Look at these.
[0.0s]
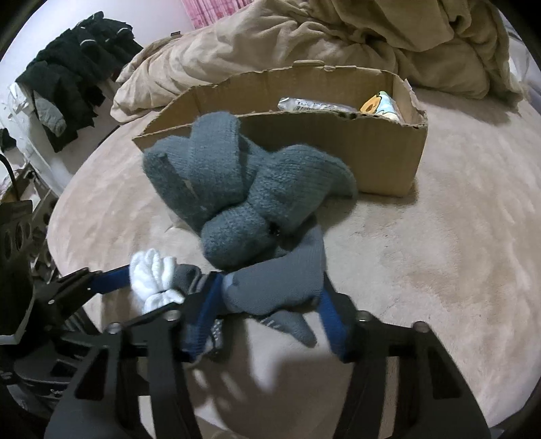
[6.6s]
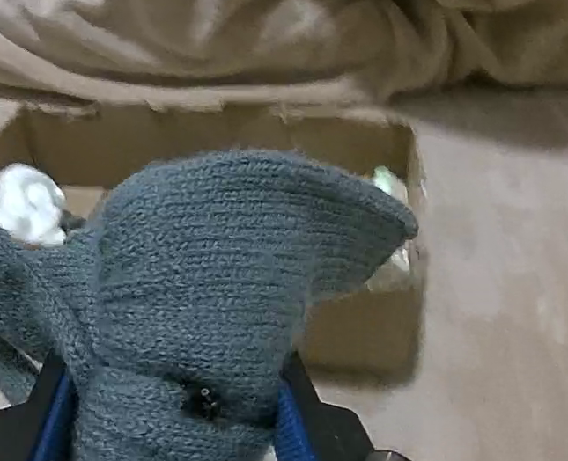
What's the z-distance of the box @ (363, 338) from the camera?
Its depth is about 233 millimetres.
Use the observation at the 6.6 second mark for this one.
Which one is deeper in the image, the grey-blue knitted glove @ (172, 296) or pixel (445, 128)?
Pixel (445, 128) sits farther back.
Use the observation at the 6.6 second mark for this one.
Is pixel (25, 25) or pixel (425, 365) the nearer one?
Pixel (425, 365) is the nearer one.
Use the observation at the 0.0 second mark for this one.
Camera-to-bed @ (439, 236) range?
Depth: 110 millimetres.
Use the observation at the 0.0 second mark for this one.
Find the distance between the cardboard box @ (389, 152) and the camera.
109 millimetres or so.
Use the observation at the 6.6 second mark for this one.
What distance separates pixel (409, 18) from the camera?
The depth is 425 millimetres.
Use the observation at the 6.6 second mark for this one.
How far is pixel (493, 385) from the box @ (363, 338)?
Estimated: 73 millimetres.
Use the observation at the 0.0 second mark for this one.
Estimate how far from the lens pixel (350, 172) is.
I'd estimate 127 millimetres.
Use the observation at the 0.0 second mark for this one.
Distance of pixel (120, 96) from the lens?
I'd say 533 millimetres.
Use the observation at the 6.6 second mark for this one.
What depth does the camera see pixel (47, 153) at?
The depth is 346 millimetres.
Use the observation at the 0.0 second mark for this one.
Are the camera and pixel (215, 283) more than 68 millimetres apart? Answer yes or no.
Yes
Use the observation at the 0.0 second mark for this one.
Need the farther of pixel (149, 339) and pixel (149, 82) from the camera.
It would be pixel (149, 82).
